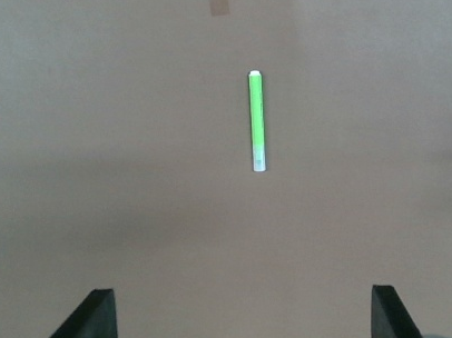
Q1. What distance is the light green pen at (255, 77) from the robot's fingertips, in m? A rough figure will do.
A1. 0.42 meters in a straight line.

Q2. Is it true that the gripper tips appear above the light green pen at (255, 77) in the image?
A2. No.

